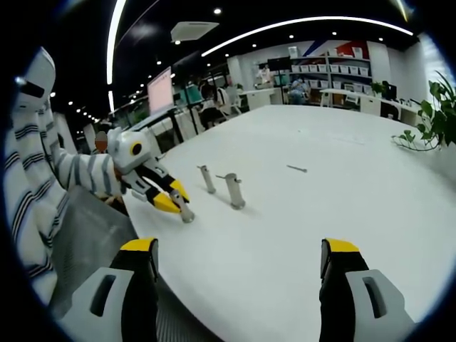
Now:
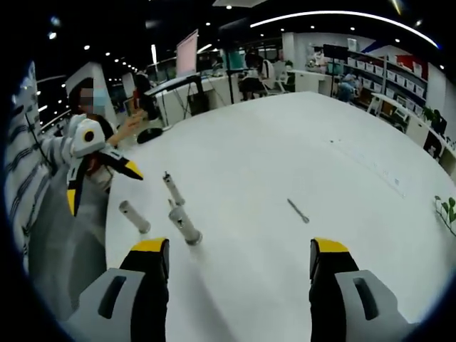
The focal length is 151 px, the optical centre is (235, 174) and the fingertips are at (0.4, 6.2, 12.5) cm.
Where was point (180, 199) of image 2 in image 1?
[212, 188]
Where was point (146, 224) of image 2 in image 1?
[190, 214]
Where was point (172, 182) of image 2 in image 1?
[207, 172]
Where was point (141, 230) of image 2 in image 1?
[184, 219]
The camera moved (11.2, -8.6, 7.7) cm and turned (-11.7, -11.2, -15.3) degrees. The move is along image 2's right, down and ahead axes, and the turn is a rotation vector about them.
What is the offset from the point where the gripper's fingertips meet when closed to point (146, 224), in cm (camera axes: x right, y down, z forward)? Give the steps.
Same point in image 1: (190, 214)
Lens distortion: too large to triangulate
Estimated depth ~ 21.2 cm
Right of the camera ~ -14.9 cm
Down from the camera ~ 8.5 cm
From the fingertips = (right, down, depth) - fingertips = (-14.9, 8.5, 21.2) - (0.4, 6.2, 12.5) = (-15.3, 2.3, 8.7) cm
Is that point where the fingertips would close? no
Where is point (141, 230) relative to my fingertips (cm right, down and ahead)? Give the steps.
Same point in image 1: (184, 219)
Lens distortion: too large to triangulate
Estimated depth ~ 20.6 cm
Right of the camera ~ -15.8 cm
Down from the camera ~ 9.5 cm
From the fingertips = (right, down, depth) - fingertips = (-15.8, 9.5, 20.6) - (0.4, 6.2, 12.5) = (-16.2, 3.3, 8.1) cm
Is that point where the fingertips would close? no
